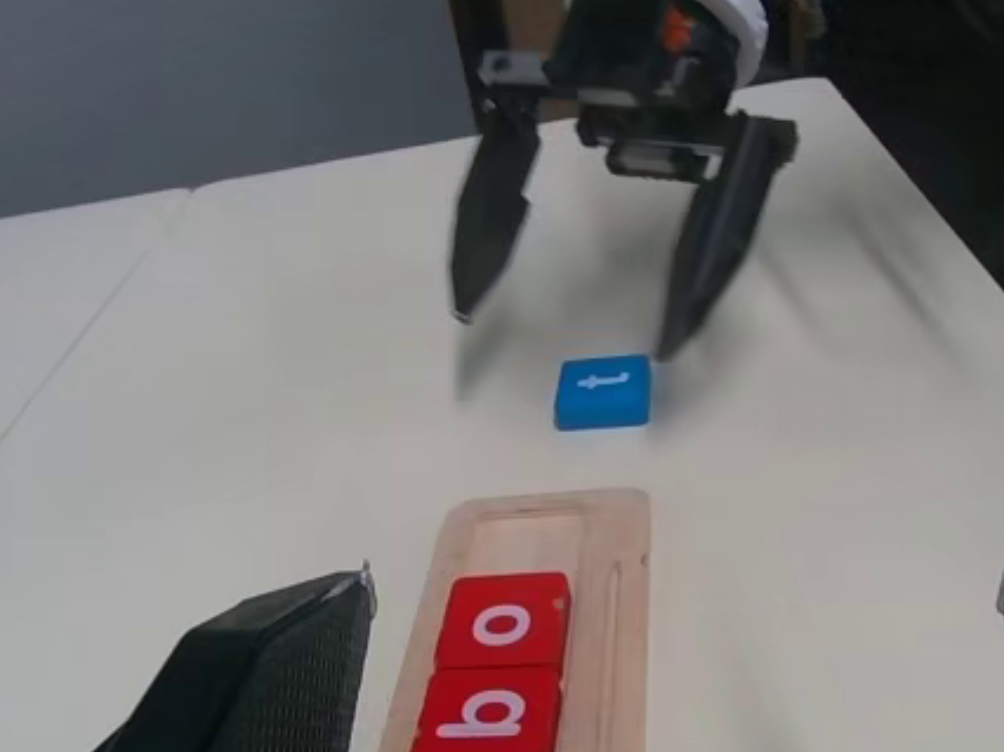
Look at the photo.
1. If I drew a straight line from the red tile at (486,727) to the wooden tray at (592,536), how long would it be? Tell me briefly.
About 80 millimetres.
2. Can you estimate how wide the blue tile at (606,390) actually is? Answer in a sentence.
My estimate is 34 millimetres.
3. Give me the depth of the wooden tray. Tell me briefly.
Somewhere near 287 millimetres.
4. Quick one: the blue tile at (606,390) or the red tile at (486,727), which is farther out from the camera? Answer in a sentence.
It would be the blue tile.
